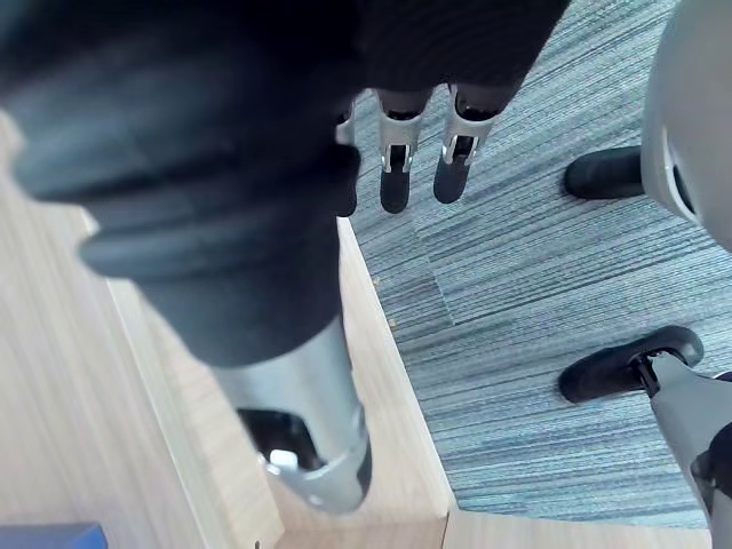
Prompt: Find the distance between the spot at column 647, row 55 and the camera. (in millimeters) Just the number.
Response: 459

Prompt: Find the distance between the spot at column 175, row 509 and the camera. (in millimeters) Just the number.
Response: 252

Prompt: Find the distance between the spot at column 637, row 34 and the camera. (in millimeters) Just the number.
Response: 460

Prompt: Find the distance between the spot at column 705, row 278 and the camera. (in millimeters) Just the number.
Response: 469

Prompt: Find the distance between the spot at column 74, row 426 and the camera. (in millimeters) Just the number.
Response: 285

